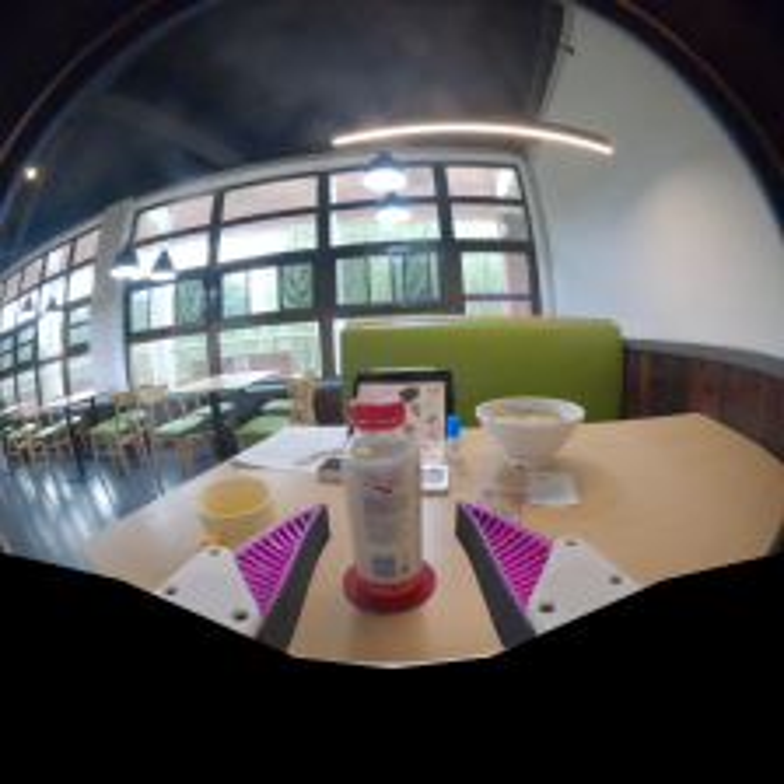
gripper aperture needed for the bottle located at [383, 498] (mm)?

51mm.

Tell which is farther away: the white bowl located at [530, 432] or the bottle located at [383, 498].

The white bowl.

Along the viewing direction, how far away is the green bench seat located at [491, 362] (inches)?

48.6in.

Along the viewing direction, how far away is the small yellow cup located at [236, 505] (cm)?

29.4cm.

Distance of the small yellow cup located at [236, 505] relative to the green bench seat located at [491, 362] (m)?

1.135m.

